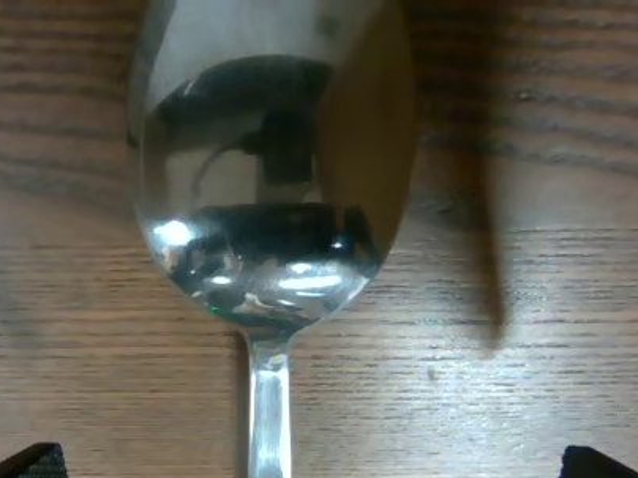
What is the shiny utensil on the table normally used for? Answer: Eating, stirring or serving food
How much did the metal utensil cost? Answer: Can't tell from the photo
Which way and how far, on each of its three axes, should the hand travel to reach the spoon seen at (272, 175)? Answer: Left 0.5 cm, up 5.4 cm and forward 0.2 cm
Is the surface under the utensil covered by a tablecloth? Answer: No, it's bare wood grain
